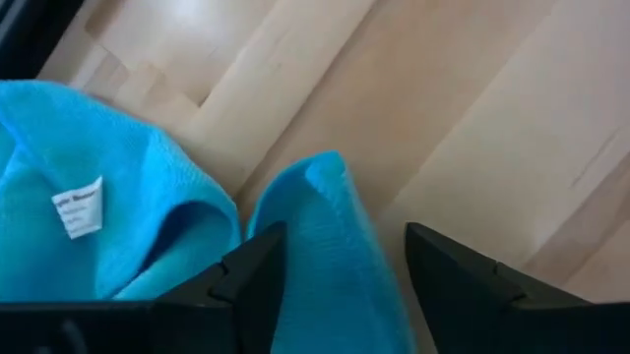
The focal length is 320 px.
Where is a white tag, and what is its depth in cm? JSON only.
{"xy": [77, 202], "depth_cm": 13.7}
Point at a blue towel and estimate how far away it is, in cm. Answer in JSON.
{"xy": [71, 142], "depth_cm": 14.1}
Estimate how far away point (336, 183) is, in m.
0.101
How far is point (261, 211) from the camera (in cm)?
11.0
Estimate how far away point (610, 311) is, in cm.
3.9
